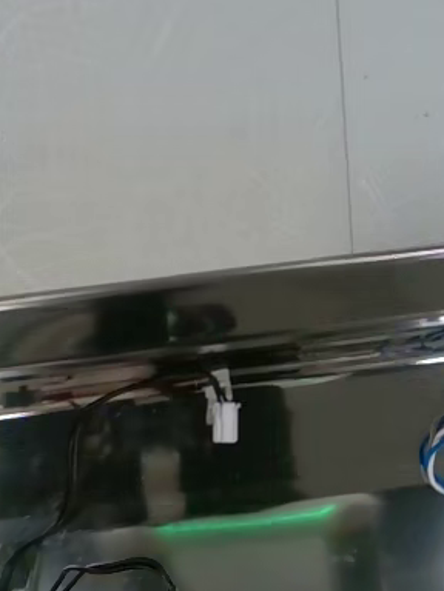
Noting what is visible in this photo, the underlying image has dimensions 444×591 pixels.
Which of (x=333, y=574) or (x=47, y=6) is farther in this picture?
(x=333, y=574)

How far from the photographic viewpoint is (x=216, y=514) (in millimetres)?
138

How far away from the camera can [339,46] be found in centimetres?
13.0

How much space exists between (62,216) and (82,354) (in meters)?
0.039

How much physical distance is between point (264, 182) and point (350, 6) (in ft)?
0.128

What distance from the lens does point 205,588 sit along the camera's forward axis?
0.140 meters

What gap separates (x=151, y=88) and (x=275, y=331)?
2.28 inches

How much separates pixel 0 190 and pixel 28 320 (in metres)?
0.040

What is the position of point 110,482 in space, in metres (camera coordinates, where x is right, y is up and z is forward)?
(-0.025, -0.042, 0.133)

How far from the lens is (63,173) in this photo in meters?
0.125

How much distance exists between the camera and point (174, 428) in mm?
134

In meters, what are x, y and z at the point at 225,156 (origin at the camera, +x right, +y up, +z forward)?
(0.001, 0.029, 0.129)

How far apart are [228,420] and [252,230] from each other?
0.136 feet

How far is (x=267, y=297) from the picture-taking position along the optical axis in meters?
0.102

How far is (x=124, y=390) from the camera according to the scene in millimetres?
130

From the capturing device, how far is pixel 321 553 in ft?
0.467

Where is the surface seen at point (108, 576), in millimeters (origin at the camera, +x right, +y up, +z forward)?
(-26, -66, 136)

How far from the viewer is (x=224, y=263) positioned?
132mm

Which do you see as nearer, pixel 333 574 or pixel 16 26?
pixel 16 26

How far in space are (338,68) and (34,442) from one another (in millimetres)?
103
